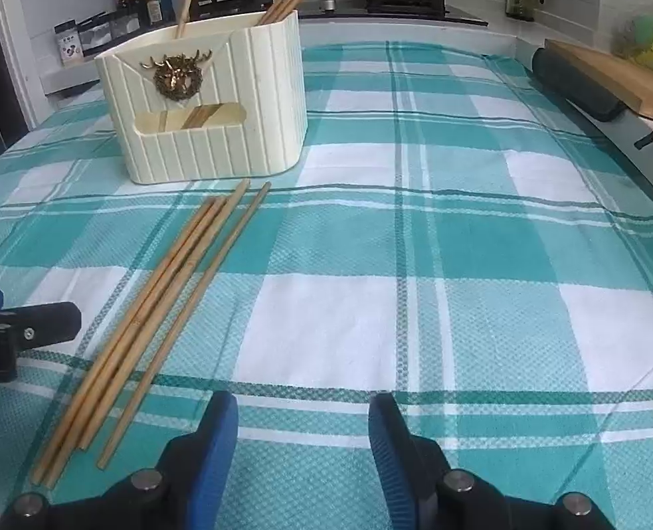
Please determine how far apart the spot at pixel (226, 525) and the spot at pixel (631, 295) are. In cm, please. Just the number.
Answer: 26.0
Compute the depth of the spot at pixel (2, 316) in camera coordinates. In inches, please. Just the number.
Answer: 4.7
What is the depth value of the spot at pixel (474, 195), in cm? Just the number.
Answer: 29.3
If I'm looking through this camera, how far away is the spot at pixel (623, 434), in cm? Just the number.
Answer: 14.3
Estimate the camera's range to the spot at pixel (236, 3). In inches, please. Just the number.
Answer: 33.1
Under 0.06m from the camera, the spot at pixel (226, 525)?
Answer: no
